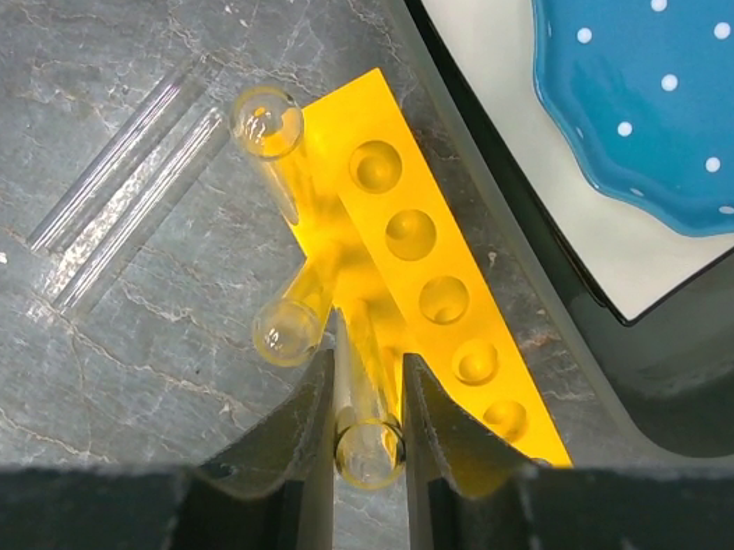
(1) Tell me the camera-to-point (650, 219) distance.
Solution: ~28.4 cm
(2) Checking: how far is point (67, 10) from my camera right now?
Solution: ~30.1 cm
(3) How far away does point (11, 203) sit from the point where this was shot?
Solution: ~31.6 cm
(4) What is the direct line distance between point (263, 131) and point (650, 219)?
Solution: ~23.3 cm
